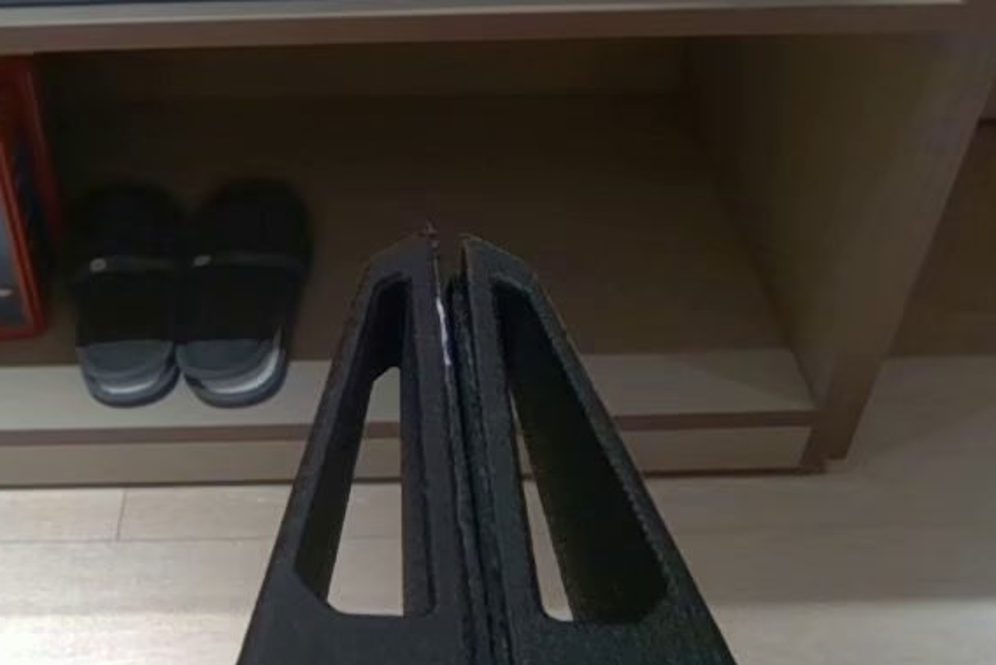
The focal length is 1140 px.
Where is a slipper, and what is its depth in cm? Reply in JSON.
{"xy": [251, 225], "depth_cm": 106.0}
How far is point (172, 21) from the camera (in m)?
0.693
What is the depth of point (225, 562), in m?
0.911
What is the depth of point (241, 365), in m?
0.936
